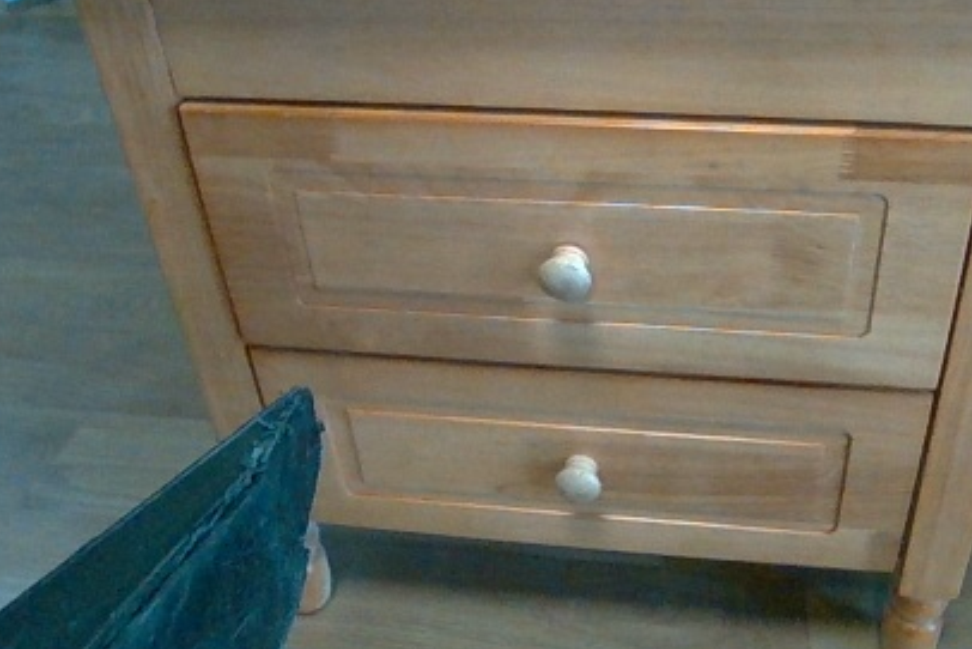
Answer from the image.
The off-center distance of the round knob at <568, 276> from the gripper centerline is 31 mm to the left.
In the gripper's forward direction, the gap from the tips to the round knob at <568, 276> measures 298 mm.
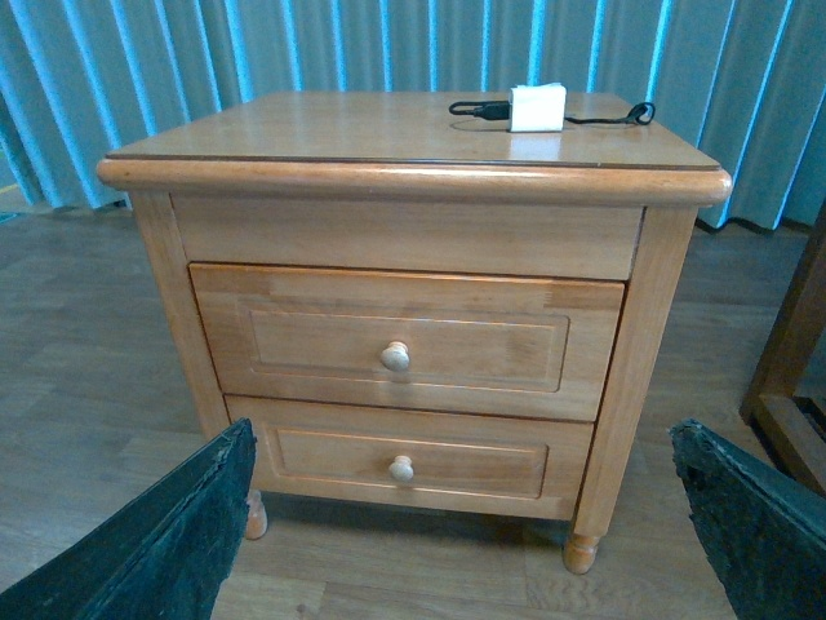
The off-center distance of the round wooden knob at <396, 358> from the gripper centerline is 24 mm to the left.
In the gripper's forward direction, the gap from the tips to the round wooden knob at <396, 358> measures 296 mm.
